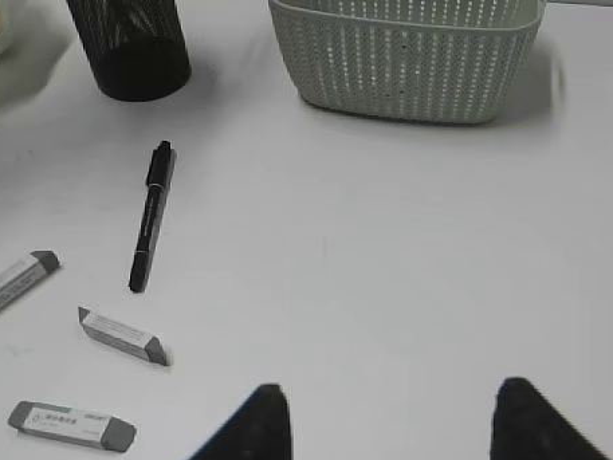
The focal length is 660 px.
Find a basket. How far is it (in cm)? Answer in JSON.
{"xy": [443, 61], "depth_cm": 46.6}
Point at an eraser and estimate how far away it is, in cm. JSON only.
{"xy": [38, 419], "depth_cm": 34.7}
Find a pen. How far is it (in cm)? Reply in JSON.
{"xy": [162, 157], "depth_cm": 47.7}
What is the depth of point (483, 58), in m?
0.464
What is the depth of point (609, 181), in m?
0.486
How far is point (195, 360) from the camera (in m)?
0.383
